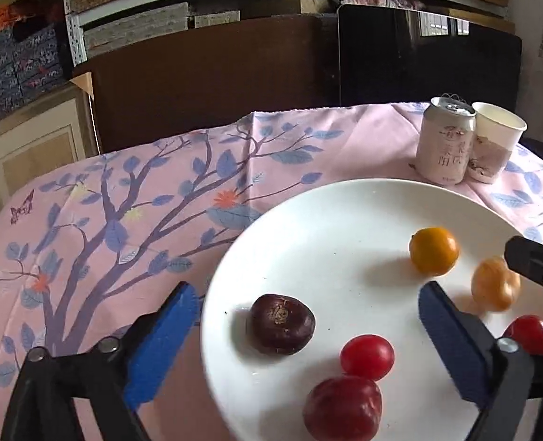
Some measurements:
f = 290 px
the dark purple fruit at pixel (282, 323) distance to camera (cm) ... 16.6
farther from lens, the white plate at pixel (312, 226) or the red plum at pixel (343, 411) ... white plate
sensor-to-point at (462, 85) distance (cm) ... 90.7
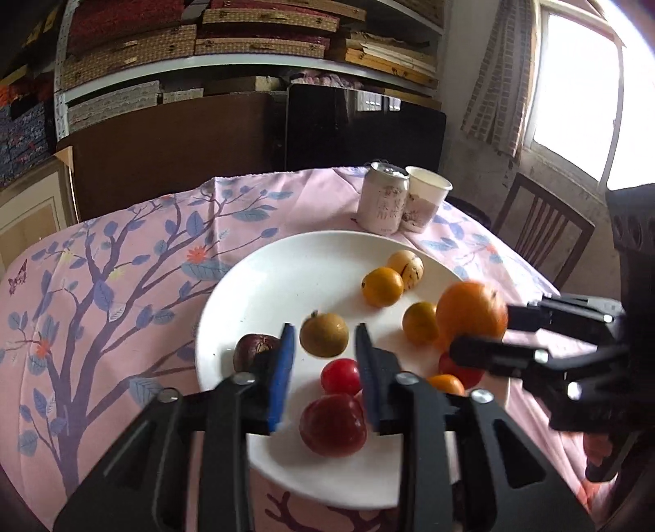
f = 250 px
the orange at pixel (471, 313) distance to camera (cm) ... 14.0
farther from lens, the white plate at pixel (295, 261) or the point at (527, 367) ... white plate at pixel (295, 261)
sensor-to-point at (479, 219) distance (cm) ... 121.0
